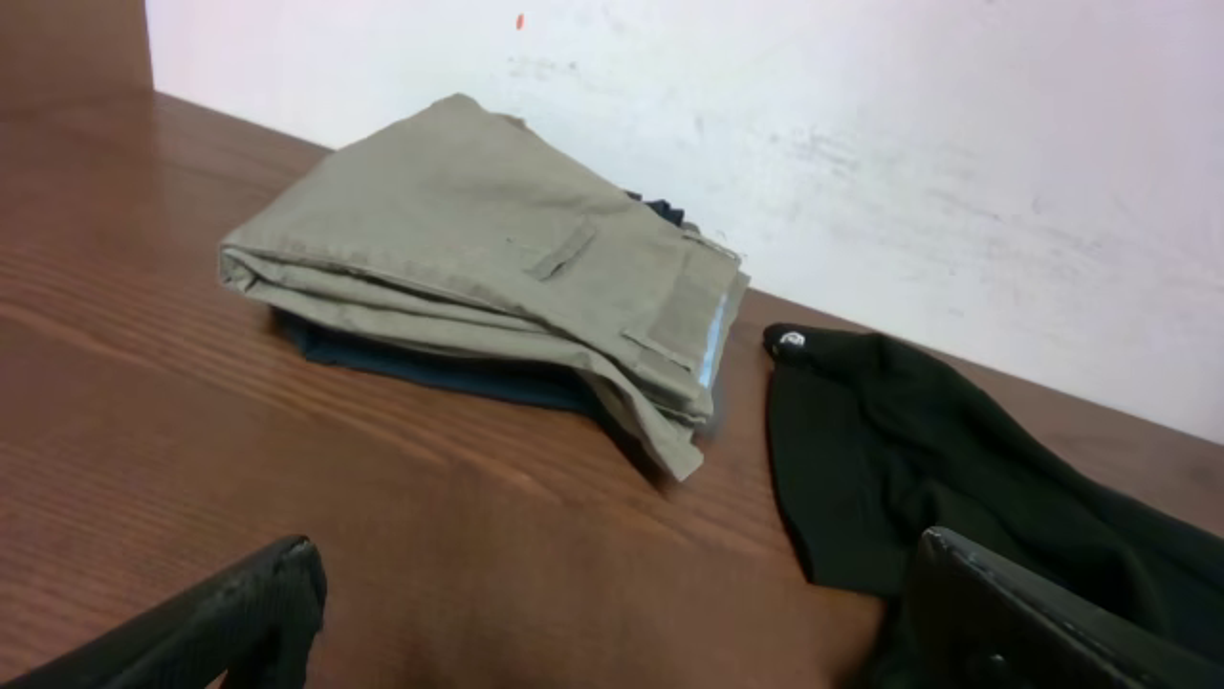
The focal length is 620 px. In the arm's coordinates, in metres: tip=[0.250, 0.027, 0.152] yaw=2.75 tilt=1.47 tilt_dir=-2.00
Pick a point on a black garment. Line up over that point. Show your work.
Black garment: at (903, 456)
Going straight down, the gripper lands: below the image
Error right in the image ≈ 0.246 m
Error up in the image ≈ 0.250 m
Image right, in the arm's axes = (cos(yaw), sin(yaw)) = (cos(2.75), sin(2.75)) = (-0.924, 0.382)
Image up, in the arm's axes = (-sin(yaw), cos(yaw)) = (-0.382, -0.924)
Move = error right × image right + error up × image up = 0.246 × (-0.924, 0.382) + 0.250 × (-0.382, -0.924) = (-0.323, -0.137) m
Goal = tip + move = (0.250, 0.027) + (-0.323, -0.137) = (-0.073, -0.110) m
Distance to move = √((-0.323)² + (-0.137)²) = 0.351 m
Lined up already (within 0.02 m)? 0.351 ≥ 0.02, so no
